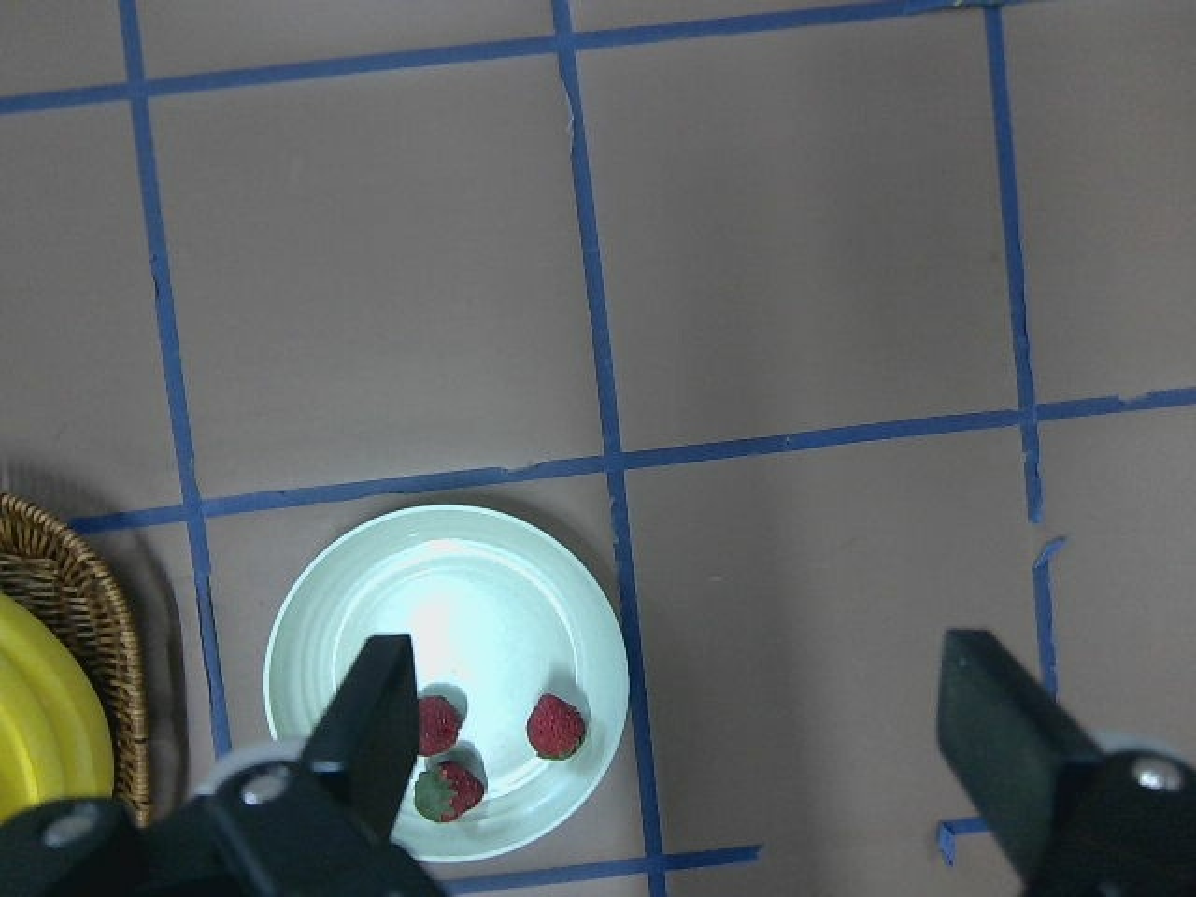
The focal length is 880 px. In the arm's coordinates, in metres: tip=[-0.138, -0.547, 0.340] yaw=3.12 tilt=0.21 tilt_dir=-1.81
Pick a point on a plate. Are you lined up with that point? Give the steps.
Plate: at (509, 617)
Where the gripper would land: (621, 511)
Offset right in the image ≈ -0.064 m
Offset up in the image ≈ -0.058 m
Image right, in the arm's axes = (cos(yaw), sin(yaw)) = (cos(3.12), sin(3.12)) = (-1.000, 0.022)
Image up, in the arm's axes = (-sin(yaw), cos(yaw)) = (-0.022, -1.000)
Move = offset right × image right + offset up × image up = -0.064 × (-1.000, 0.022) + (-0.058) × (-0.022, -1.000) = (0.065, 0.057) m
New position = tip + move = (-0.138, -0.547) + (0.065, 0.057) = (-0.073, -0.490) m
Length of the move = √(0.065² + 0.057²) = 0.086 m
Lined up (within 0.02 m)? 0.086 ≥ 0.02, so no
